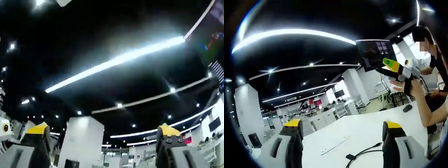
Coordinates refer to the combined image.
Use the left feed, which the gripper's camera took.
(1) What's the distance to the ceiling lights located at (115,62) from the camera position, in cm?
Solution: approx. 172.6 centimetres
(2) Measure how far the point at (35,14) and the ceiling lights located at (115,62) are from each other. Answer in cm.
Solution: approx. 203.9 centimetres
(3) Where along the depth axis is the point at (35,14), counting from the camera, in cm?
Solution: approx. 114.5 centimetres
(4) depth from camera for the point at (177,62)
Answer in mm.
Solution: approx. 2177 millimetres
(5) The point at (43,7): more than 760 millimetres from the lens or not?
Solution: yes
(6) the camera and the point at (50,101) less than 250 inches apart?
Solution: yes
